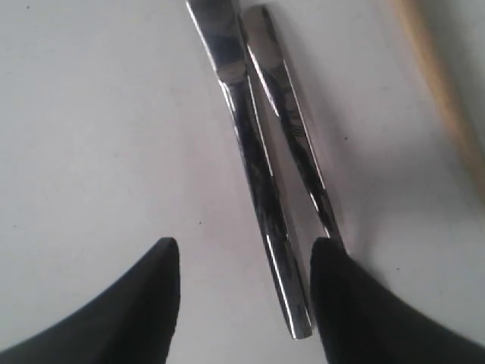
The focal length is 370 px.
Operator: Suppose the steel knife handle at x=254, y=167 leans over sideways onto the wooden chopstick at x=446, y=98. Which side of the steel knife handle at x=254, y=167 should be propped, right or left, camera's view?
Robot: right
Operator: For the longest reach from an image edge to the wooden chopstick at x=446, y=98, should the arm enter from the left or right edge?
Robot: left
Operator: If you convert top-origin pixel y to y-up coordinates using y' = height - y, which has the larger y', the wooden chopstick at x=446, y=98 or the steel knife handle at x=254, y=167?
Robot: the wooden chopstick
